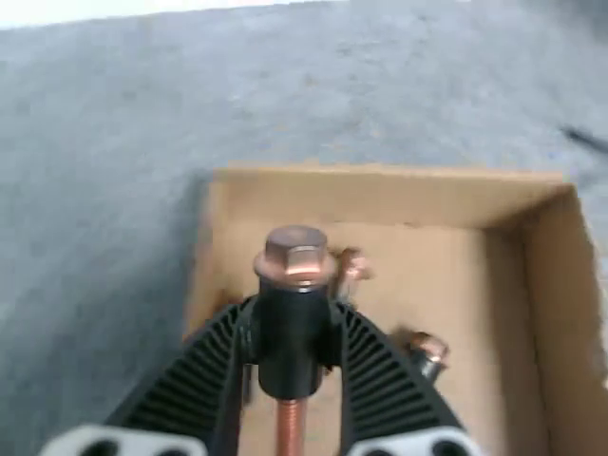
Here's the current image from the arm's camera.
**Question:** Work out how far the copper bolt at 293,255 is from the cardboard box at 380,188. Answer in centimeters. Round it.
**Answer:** 10

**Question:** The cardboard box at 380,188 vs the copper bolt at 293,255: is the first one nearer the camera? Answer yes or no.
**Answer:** no

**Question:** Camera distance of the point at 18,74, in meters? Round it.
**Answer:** 0.29

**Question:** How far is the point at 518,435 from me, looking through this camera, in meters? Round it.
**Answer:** 0.19

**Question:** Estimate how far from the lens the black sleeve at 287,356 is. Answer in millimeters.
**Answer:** 115

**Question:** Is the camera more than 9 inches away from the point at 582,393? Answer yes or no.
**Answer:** no

